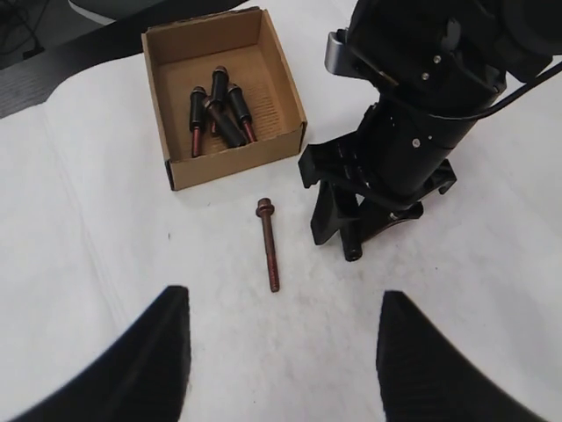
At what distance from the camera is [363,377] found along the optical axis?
33.5cm

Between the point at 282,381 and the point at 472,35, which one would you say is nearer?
the point at 472,35

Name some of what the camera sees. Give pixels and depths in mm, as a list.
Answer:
- cardboard box [238,162]: 395 mm

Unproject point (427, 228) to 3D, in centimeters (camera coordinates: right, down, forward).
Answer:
(13.1, 3.2, 39.1)

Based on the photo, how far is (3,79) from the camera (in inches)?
17.72

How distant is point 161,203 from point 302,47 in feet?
0.78

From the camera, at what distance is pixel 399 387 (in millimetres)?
102

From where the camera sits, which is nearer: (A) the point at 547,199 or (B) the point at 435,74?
(B) the point at 435,74

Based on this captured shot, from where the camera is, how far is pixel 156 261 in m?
0.36

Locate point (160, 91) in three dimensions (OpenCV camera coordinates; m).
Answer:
(-0.119, -0.098, 0.427)

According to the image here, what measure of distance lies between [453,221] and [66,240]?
34.2 cm

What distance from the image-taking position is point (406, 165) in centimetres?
28.8

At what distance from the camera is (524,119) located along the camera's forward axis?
458mm

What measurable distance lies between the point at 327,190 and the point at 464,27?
0.502 feet

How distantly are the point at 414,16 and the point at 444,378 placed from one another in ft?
0.64

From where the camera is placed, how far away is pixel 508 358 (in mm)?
349

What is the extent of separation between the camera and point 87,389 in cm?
7.5
